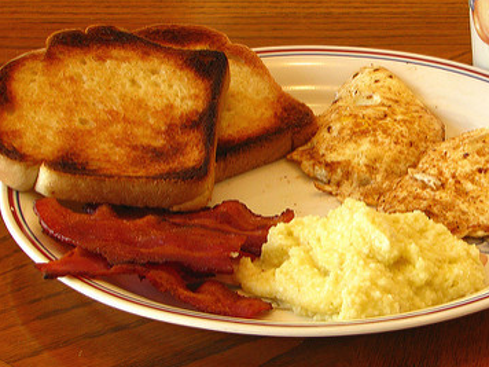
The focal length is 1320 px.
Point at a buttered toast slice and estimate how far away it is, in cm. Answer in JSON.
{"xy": [106, 120], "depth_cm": 63.5}
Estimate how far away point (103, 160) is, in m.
0.613
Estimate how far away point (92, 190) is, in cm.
60.2
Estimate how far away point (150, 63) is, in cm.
66.7
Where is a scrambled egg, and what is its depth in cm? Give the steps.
Position in the image: (361, 265)
Edges: (238, 268), (480, 263)
Span in pixels = sqrt((480 - 238)^2 + (268 - 263)^2) = 242 px
Real span ≈ 9.8 cm
Distance from the camera = focal length * real span / span in pixels = 1320 * 9.8 / 242 = 53.5 cm
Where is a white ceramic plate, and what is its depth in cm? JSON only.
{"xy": [296, 190], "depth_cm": 64.8}
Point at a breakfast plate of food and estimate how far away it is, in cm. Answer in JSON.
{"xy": [323, 194], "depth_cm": 64.2}
